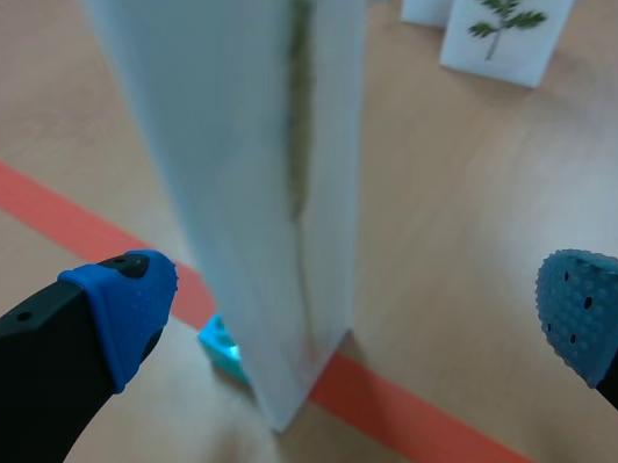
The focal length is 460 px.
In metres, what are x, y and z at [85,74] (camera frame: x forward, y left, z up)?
(0.273, 0.131, 0.092)

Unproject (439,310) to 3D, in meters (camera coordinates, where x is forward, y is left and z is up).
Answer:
(0.171, -0.050, -0.030)

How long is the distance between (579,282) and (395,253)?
9.7 centimetres

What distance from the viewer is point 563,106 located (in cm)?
24.5

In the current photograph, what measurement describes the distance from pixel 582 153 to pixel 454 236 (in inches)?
3.48

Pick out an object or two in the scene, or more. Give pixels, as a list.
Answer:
- teal base brick (221, 342)
- card (260, 169)

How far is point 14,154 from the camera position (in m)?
0.231

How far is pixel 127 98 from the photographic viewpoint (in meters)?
0.258

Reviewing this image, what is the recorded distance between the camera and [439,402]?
149 millimetres

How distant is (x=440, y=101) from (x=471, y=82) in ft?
0.086

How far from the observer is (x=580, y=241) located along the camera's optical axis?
0.188 m

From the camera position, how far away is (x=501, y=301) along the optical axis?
0.565 ft

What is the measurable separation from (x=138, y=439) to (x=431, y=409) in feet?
0.315

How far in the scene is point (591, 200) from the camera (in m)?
0.203

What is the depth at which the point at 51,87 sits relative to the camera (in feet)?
0.874

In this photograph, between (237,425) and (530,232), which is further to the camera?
(530,232)

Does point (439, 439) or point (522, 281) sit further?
point (522, 281)

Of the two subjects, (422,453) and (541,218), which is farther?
(541,218)
